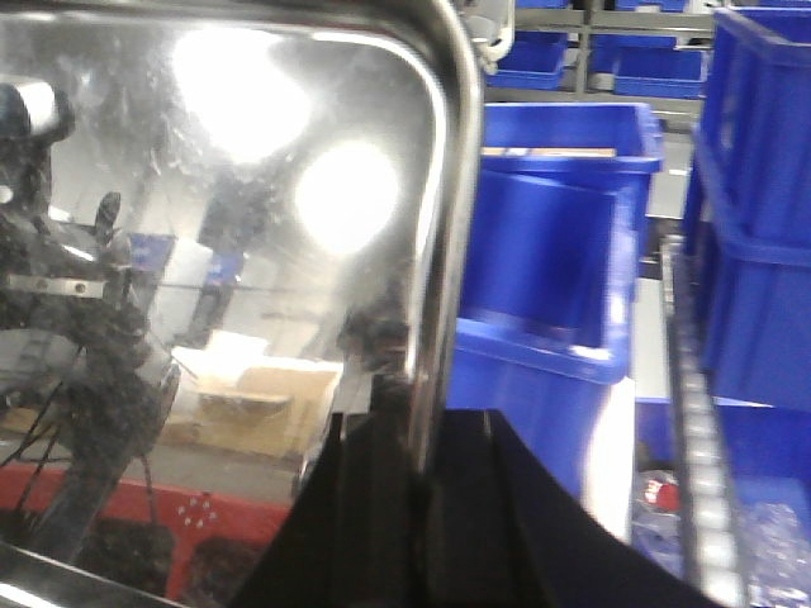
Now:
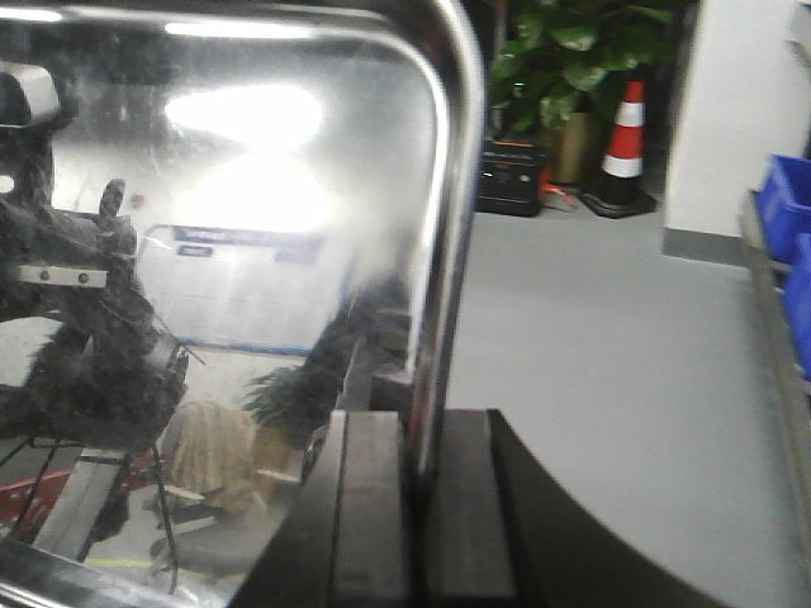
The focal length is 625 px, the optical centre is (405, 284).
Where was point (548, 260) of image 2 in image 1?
hidden
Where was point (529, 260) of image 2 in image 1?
hidden
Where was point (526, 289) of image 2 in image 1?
hidden
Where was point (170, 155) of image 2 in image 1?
[171, 158]
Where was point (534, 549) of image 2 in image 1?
on the gripper
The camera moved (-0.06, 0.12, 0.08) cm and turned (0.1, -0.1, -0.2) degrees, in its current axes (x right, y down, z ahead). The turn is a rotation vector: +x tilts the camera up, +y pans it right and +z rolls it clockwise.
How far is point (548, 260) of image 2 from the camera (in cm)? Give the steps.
Same point in image 1: hidden, so can't triangulate
Depth by eye ≈ 231.6 cm
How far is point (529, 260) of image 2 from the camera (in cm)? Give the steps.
Same point in image 1: hidden, so can't triangulate
Depth by eye ≈ 232.5 cm
